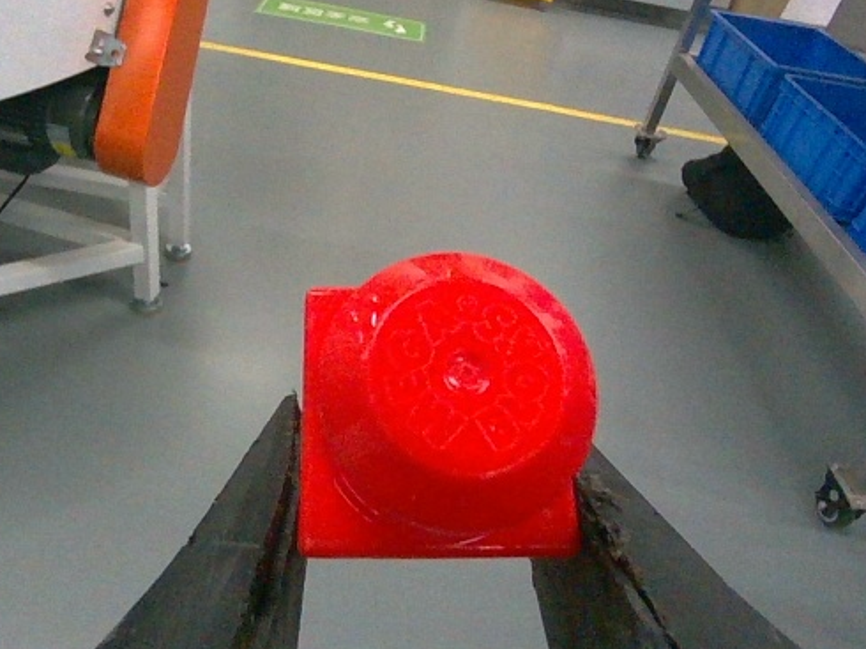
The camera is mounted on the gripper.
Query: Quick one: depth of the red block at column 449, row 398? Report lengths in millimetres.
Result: ~70 mm
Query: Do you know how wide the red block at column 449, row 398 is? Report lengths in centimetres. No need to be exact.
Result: ~3 cm
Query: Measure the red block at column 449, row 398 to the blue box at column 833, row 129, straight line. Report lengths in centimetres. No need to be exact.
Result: ~178 cm
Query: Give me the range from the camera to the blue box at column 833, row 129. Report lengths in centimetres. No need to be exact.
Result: ~150 cm
